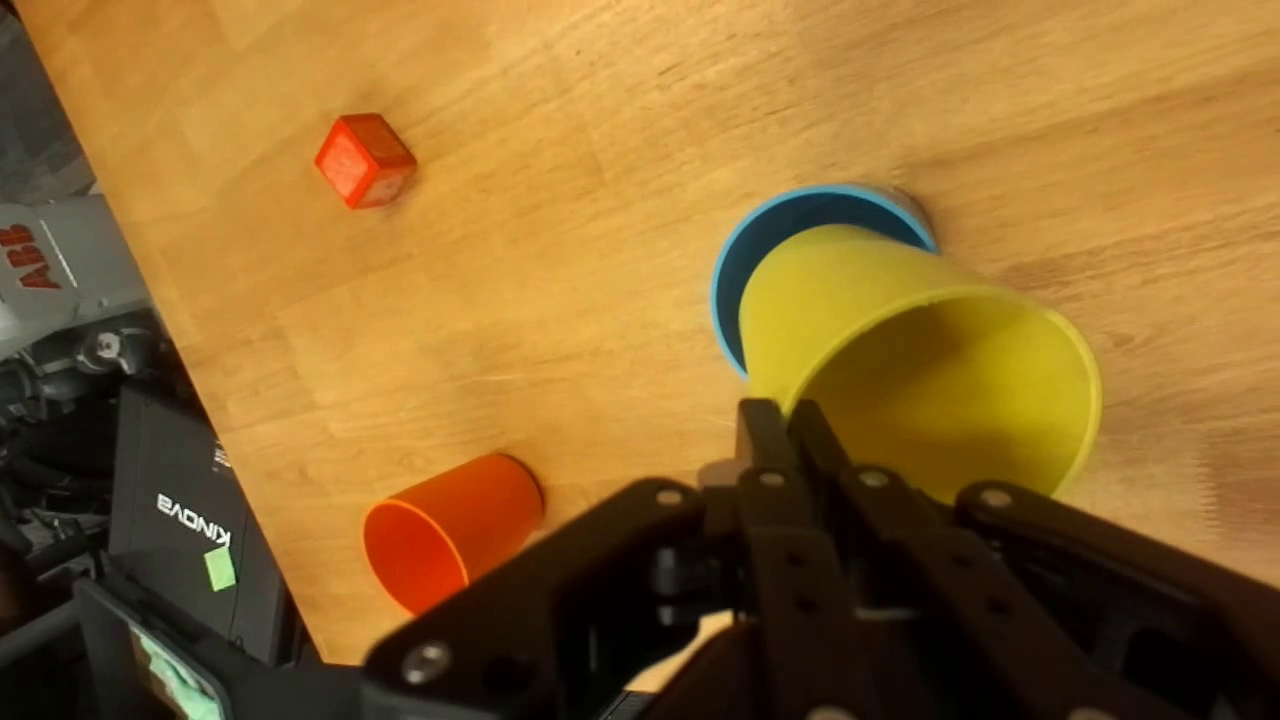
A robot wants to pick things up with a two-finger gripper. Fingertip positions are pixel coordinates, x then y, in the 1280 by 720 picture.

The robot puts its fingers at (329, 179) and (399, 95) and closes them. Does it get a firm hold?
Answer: Yes

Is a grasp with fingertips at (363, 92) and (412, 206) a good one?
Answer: Yes

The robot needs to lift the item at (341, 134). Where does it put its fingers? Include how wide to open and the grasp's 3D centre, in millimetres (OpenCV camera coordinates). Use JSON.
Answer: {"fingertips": [[338, 104], [418, 212]], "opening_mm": 76, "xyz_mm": [-149, -116, 412]}

